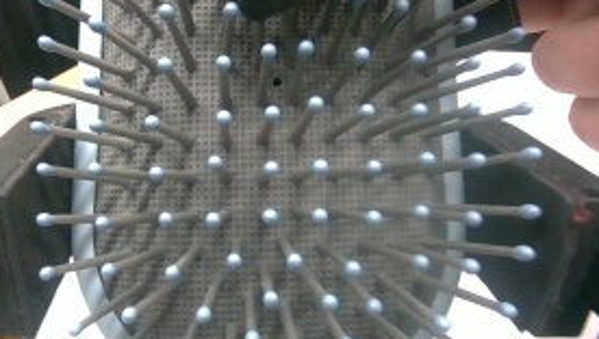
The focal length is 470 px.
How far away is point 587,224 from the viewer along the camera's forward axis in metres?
0.075

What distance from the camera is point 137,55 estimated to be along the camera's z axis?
0.280 feet

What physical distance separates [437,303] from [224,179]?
0.049 meters

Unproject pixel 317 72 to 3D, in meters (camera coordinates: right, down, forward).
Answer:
(0.003, -0.019, 0.093)

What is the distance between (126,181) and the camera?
0.086 metres

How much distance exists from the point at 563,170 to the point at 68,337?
0.220 m

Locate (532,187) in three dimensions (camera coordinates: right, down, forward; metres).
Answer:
(0.038, 0.003, 0.082)

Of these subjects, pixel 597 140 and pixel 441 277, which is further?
pixel 597 140

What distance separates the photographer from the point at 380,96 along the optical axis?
0.308ft

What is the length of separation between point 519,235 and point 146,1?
8.2 centimetres

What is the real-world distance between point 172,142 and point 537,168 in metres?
0.064

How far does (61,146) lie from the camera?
8.4cm

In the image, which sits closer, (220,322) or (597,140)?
(220,322)

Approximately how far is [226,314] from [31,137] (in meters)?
0.049

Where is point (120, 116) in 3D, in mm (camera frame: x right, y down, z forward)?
(-35, -11, 90)

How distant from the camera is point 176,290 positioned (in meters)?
0.088

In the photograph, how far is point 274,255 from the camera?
90 mm

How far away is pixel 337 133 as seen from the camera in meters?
0.087

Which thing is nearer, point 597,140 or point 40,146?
point 40,146

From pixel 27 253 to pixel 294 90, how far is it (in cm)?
5.4

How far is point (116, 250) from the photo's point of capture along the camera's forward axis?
0.088 meters
